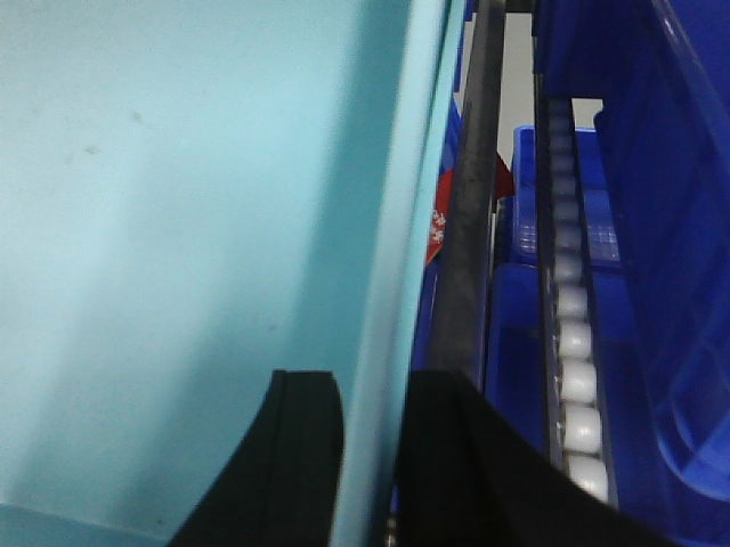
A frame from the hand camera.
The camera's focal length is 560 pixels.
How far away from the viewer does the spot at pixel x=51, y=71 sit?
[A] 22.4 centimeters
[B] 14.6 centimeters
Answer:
A
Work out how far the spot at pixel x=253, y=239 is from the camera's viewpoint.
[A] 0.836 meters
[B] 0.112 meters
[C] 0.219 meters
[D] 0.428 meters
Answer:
C
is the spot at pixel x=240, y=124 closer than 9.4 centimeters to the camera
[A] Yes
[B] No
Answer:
B
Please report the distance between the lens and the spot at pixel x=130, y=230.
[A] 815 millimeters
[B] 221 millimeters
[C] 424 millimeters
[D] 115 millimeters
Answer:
B
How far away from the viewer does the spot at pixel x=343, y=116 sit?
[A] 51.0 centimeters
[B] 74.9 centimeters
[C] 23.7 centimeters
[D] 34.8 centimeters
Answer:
C
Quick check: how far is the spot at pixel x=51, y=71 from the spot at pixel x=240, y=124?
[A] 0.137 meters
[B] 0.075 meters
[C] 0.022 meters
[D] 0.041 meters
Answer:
B
